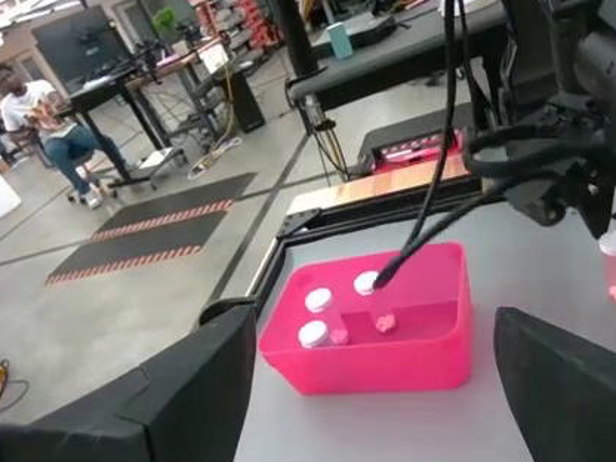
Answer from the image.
Kindly provide the distance between the point at (184, 190) and the point at (262, 208).
A. 51 cm
B. 76 cm
C. 114 cm
Answer: C
Is the point at (609, 40) at a shallower depth than the point at (262, 208)?
A. No
B. Yes
Answer: B
What's the distance from my viewpoint to the point at (252, 253)?
A. 256 cm
B. 457 cm
C. 818 cm
D. 1462 cm
Answer: A
The point at (122, 230) from the point at (19, 415), distance?
A. 31 cm
B. 98 cm
C. 174 cm
D. 55 cm
Answer: C
which is nearer, the point at (122, 230) or the point at (268, 92)
A. the point at (268, 92)
B. the point at (122, 230)
Answer: B
I'm trying to tell which is farther from the camera, the point at (184, 190) or the point at (19, 415).
A. the point at (184, 190)
B. the point at (19, 415)
Answer: A
